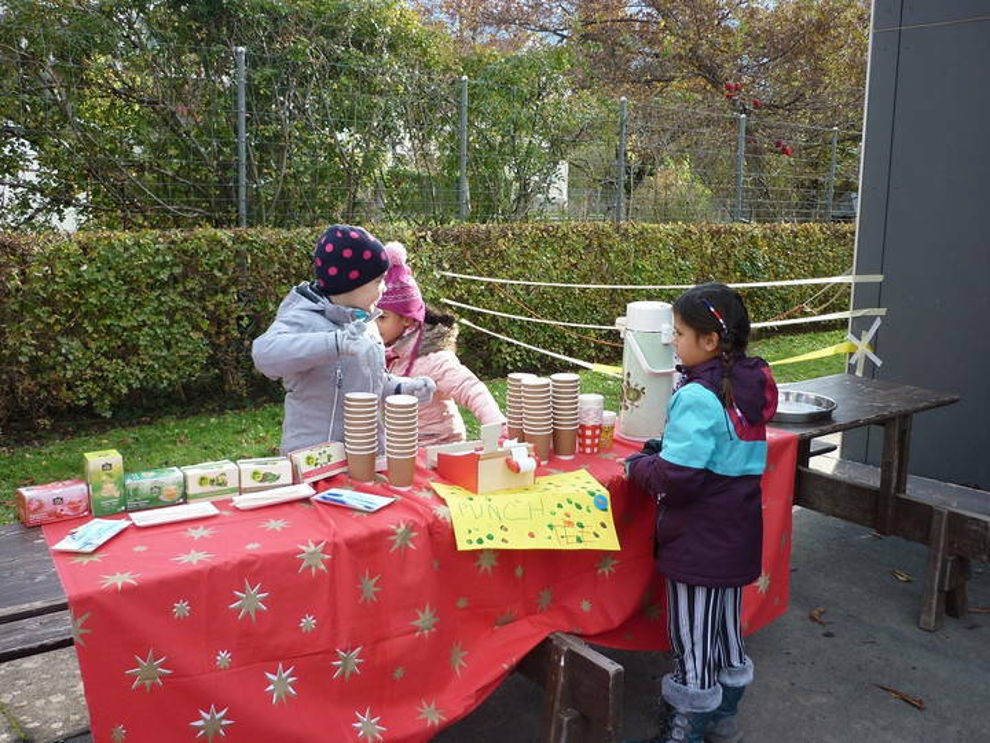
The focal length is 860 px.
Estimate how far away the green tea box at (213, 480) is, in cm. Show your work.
Opposite edges: (184, 484), (239, 477)
Real size ≈ 15.2 cm
Size in the image = √((239 − 184)² + (484 − 477)²) = 55 px
Depth = focal length × real size / size in the image = 860 × 15.2 / 55 = 237.7 cm
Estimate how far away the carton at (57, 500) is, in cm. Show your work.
Opposite edges: (16, 509), (88, 497)
Real size ≈ 19.0 cm
Size in the image = √((88 − 16)² + (509 − 497)²) = 73 px
Depth = focal length × real size / size in the image = 860 × 19.0 / 73 = 223.8 cm
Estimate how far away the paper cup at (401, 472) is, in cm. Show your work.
Opposite edges: (401, 458), (401, 488)
Real size ≈ 8.7 cm
Size in the image = 488 − 458 = 30 px
Depth = focal length × real size / size in the image = 860 × 8.7 / 30 = 249.4 cm
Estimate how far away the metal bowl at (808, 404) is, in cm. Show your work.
Opposite edges: (777, 404), (836, 408)
Real size ≈ 25.7 cm
Size in the image = √((836 − 777)² + (408 − 404)²) = 59 px
Depth = focal length × real size / size in the image = 860 × 25.7 / 59 = 374.6 cm
